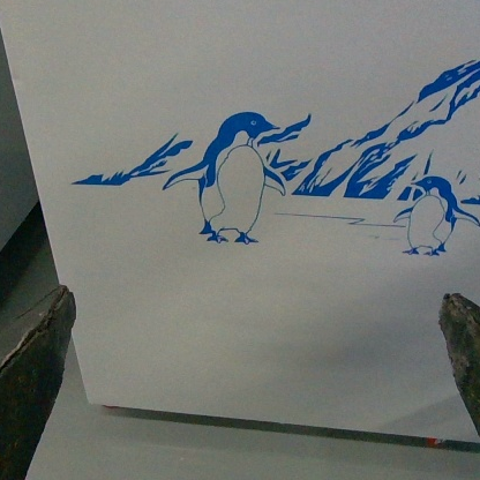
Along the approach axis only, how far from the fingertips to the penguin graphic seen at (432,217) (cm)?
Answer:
24.7cm
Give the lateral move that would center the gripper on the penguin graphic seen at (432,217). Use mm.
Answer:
right: 170mm
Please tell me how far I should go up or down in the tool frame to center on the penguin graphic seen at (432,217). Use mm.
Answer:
down: 126mm
